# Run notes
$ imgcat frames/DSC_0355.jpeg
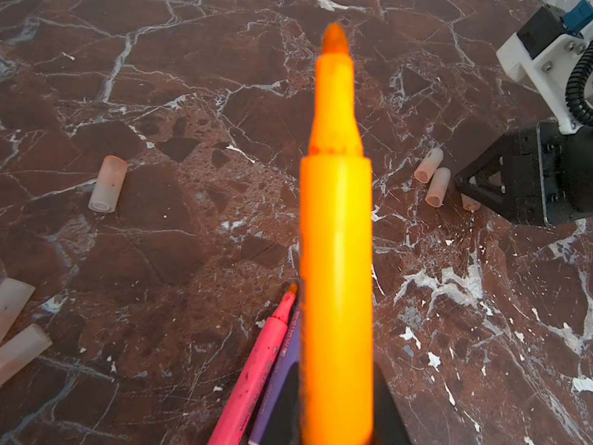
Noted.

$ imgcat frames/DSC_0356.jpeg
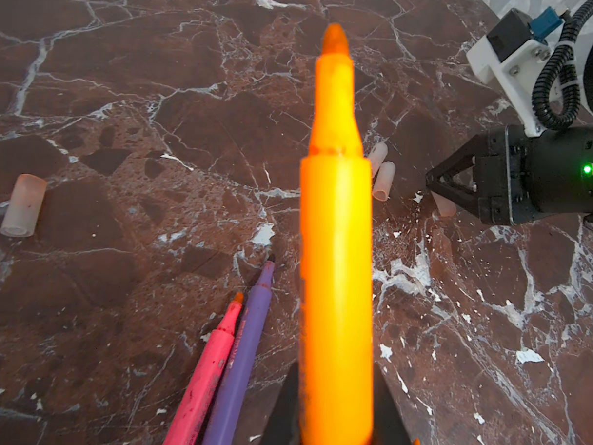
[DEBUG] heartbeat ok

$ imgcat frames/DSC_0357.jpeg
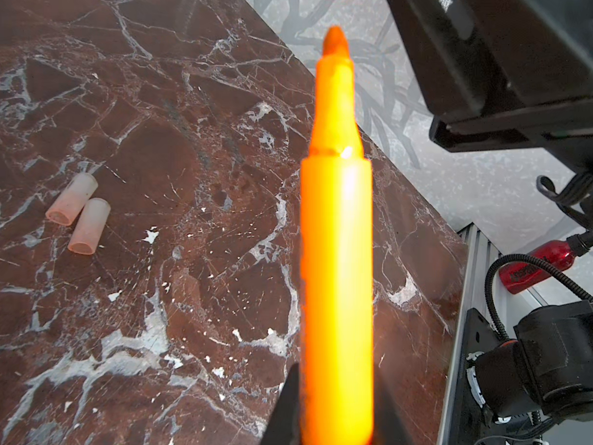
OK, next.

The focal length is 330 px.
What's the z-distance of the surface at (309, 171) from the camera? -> About 6.4 cm
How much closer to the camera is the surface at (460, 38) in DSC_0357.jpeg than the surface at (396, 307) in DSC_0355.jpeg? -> 16.1 cm
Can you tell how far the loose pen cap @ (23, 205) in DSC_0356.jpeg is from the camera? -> About 23.2 cm
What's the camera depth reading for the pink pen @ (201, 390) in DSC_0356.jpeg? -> About 9.7 cm
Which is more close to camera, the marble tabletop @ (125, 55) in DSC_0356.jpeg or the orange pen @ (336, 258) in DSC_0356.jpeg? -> The orange pen
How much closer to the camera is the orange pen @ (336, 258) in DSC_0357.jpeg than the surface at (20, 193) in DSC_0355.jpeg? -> 18.5 cm
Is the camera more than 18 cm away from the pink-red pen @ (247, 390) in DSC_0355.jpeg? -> Nope
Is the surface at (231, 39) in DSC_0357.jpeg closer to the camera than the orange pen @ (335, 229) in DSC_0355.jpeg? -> Nope
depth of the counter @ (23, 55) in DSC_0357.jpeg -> About 30.2 cm
